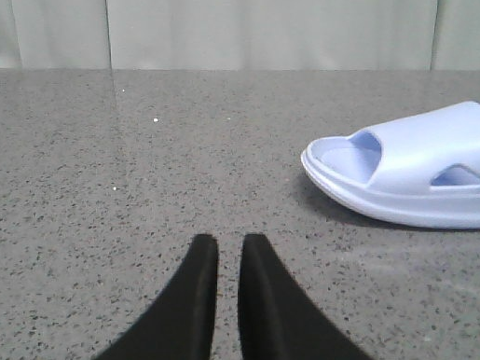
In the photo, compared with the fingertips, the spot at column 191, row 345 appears lower.
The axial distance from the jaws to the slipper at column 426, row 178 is 15.2 centimeters.
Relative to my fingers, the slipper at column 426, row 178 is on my right.
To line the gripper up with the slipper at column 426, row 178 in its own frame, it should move 12.0 centimeters right and 4.9 centimeters down.
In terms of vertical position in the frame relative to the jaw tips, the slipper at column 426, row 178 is further up.
